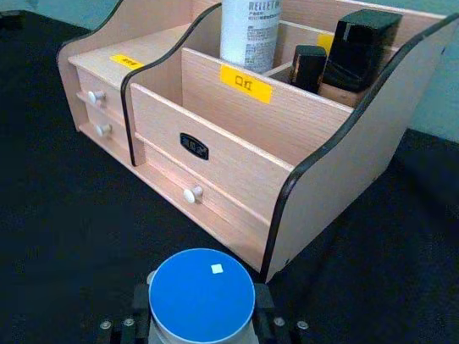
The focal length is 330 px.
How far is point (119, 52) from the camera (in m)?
0.34
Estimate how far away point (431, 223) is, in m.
0.27
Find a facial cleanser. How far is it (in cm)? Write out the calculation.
Location: (251, 26)
Edges: (221, 26), (277, 31)
Size in pixels = √((277 - 221)² + (31 - 26)²) = 56 px
Physical size ≈ 4.2 cm
Distance = focal length × physical size / size in pixels = 330 × 4.2 / 56 = 24.8 cm
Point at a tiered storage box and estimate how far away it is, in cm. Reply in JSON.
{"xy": [256, 132], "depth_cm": 26.6}
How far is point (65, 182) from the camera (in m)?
0.32
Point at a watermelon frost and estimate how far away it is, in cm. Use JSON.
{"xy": [201, 294], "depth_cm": 14.1}
